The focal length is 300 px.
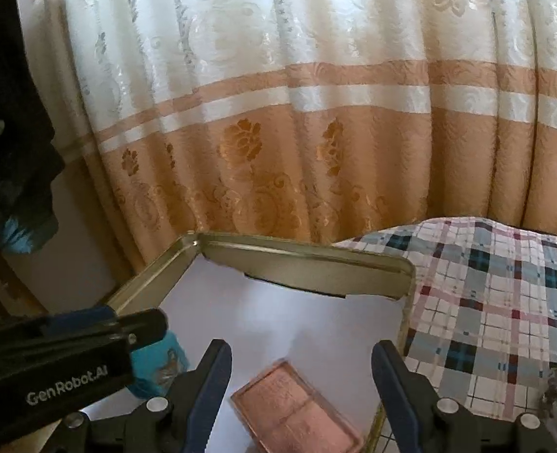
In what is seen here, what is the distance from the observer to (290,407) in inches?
5.11

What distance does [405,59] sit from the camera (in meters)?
0.285

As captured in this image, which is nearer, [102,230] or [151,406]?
[151,406]

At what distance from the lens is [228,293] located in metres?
0.240

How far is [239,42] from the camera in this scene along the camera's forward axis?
1.430 feet

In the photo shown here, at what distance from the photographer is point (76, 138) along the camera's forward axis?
0.779 metres

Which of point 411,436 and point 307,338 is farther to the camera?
point 307,338

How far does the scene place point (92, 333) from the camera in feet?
0.320

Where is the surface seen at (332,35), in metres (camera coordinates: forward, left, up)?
(0.356, -0.069, 0.272)

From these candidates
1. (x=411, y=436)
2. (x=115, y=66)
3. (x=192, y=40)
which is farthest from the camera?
(x=115, y=66)

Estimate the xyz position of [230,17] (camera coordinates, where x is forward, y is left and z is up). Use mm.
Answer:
(410, 85, 353)

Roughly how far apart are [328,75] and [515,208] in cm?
29.4

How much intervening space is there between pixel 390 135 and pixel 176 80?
0.414 meters

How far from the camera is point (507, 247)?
9.00 inches

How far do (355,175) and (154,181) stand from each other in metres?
0.527

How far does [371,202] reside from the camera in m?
0.481

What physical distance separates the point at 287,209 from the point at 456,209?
0.332 meters

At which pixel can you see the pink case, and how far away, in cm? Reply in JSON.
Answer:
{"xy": [299, 430], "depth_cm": 11.8}
